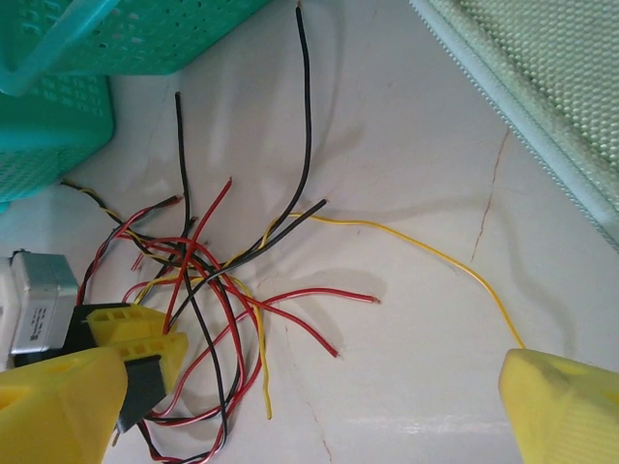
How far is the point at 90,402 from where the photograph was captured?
82 mm

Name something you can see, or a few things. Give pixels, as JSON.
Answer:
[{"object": "long yellow cable", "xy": [416, 243]}]

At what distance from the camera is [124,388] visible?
0.097 m

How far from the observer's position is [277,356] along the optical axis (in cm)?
25.0

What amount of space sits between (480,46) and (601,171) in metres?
0.040

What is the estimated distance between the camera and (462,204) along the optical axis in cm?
18.0

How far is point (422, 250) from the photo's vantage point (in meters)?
0.192

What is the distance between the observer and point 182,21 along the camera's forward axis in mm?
218

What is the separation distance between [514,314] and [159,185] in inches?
10.67

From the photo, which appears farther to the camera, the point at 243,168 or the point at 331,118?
the point at 243,168

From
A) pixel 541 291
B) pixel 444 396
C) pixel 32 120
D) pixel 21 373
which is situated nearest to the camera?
pixel 21 373

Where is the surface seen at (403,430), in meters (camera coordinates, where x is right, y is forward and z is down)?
(0.051, 0.201, 0.106)

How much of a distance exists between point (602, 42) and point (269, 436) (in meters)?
0.266

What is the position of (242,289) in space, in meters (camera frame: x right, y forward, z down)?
(-0.045, 0.265, 0.040)

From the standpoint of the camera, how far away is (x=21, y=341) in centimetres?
19.4

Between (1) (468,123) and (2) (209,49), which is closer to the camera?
(1) (468,123)

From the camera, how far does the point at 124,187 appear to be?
1.132 feet

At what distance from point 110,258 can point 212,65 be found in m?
0.209
